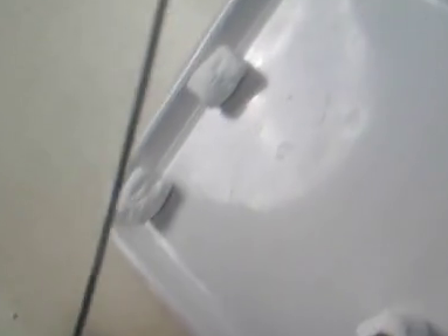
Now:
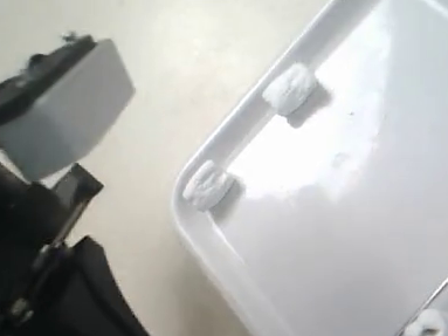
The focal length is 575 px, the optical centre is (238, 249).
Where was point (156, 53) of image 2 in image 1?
[77, 51]
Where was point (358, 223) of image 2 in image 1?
[308, 219]
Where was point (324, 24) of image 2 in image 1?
out of view
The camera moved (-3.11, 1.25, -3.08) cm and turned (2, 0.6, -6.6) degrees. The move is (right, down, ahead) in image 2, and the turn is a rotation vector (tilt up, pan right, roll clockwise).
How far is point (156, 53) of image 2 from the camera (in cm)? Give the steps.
In image 1: (77, 51)
Lens distortion: small
With the camera's turn undone = (77, 51) rotated by (-2, -0.6, 6.6) degrees = (95, 55)
Parallax in x = 95 - 156 = -61 px
Pixels from centre = 95 - 238 = -143 px
Depth = (focal length * move right - pixels from centre * move ahead) / parallax = (575 * (-3.11) - (-143) * (-3.08)) / (-61) = (-1788.25 - 440.44) / (-61) = -2228.69 / (-61) = 36.5 cm
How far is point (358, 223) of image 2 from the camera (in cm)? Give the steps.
In image 1: (308, 219)
Lens distortion: small
With the camera's turn undone = (308, 219) rotated by (-2, -0.6, 6.6) degrees = (304, 247)
Parallax in x = 304 - 358 = -54 px
Pixels from centre = 304 - 238 = 66 px
Depth = (focal length * move right - pixels from centre * move ahead) / parallax = (575 * (-3.11) - 66 * (-3.08)) / (-54) = (-1788.25 - (-203.28)) / (-54) = -1584.97 / (-54) = 29.4 cm
